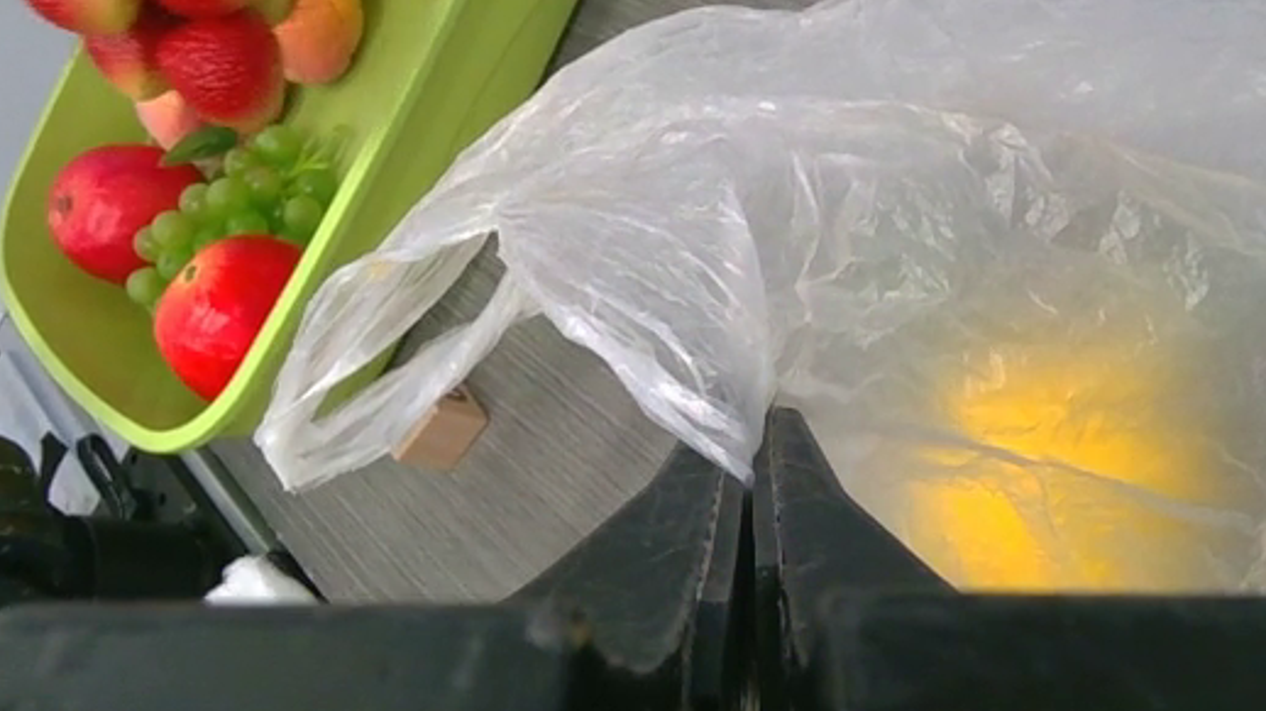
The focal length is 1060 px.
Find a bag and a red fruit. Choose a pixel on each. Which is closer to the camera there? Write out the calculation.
Bag: pixel (1233, 228), depth ~ 23.6 cm
Red fruit: pixel (118, 186), depth ~ 53.0 cm
Comparison: 23.6 < 53.0
Closer: bag
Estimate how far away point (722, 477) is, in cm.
11.3
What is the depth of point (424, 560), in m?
0.444
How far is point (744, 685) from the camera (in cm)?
10.1
